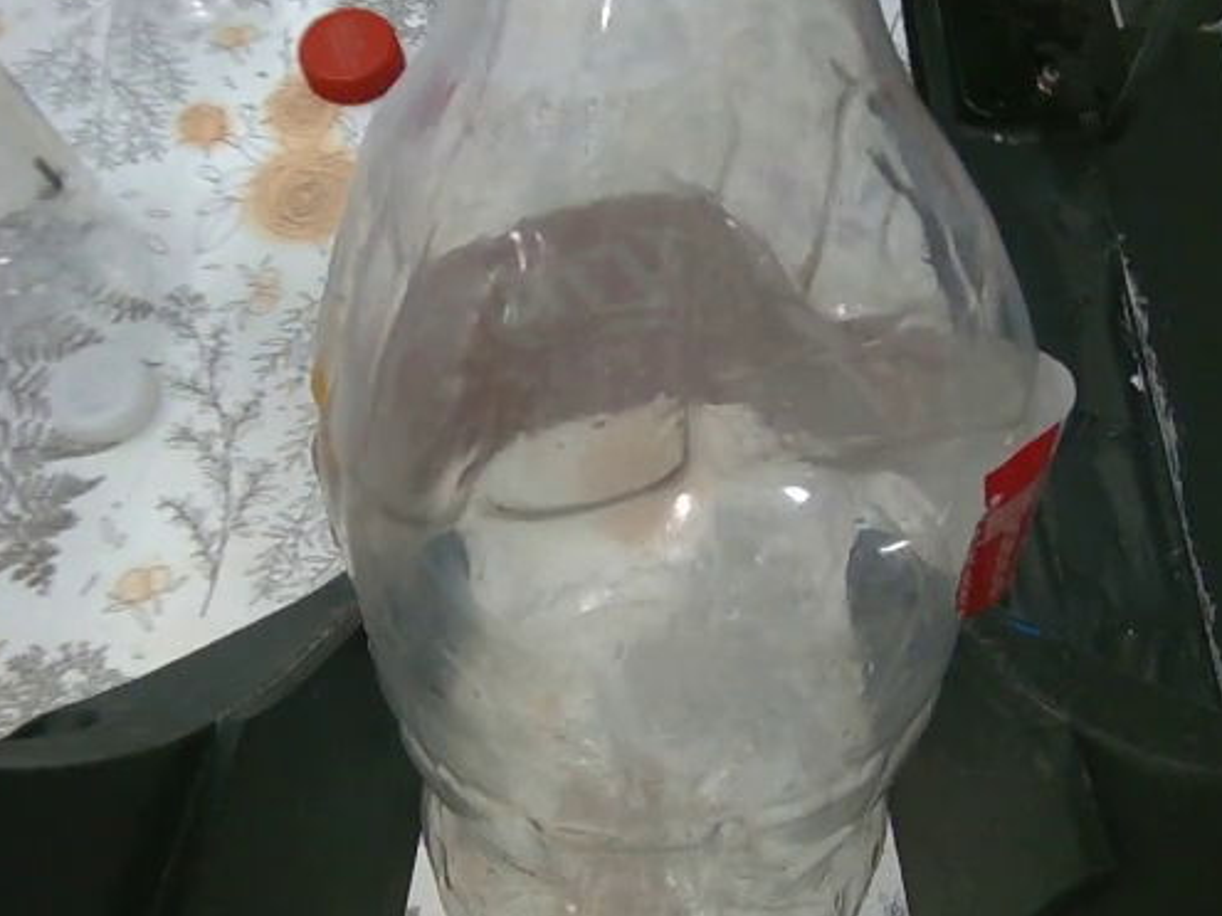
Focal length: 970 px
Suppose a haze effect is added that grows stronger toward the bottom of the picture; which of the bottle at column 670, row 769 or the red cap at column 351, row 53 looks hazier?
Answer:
the bottle
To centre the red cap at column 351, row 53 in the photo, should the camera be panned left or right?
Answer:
left
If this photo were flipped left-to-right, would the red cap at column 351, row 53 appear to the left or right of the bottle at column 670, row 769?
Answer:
right
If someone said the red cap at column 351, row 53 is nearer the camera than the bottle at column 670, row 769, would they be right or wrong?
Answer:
wrong
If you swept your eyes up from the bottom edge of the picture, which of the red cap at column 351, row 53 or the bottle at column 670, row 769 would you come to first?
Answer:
the bottle
